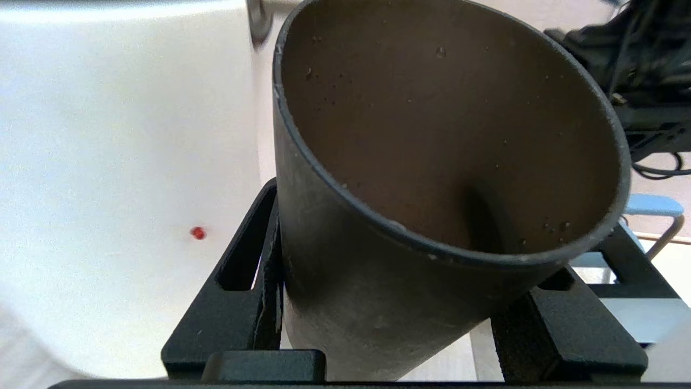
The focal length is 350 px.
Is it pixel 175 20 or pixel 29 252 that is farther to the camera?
pixel 29 252

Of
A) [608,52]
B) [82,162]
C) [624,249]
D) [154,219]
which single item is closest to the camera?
[82,162]

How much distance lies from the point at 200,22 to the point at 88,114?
2.31 inches

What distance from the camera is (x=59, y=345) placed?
269 mm

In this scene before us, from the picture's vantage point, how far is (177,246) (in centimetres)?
19.5

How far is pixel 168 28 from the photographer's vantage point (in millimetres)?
135

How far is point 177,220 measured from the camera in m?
0.185

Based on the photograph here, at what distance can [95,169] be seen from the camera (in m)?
0.155

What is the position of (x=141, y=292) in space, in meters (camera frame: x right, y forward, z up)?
(-0.124, 0.213, -0.058)

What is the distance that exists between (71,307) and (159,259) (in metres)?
0.091

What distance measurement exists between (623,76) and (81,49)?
461 millimetres

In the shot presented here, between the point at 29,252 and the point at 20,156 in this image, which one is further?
the point at 29,252

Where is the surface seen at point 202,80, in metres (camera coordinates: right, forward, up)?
(-0.065, 0.159, 0.053)

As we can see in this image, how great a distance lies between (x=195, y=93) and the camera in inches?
6.25

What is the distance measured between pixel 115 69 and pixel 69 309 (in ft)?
0.603

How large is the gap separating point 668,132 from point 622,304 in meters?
0.200

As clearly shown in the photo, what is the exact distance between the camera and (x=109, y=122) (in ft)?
0.478

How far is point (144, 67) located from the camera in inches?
5.54

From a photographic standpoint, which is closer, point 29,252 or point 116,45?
point 116,45

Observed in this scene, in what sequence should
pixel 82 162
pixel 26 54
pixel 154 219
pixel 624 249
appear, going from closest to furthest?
pixel 26 54
pixel 82 162
pixel 154 219
pixel 624 249

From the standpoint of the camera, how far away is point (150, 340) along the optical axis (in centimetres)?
24.4

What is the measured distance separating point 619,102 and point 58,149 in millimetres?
482

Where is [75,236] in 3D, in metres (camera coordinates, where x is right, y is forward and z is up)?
(-0.141, 0.181, -0.020)
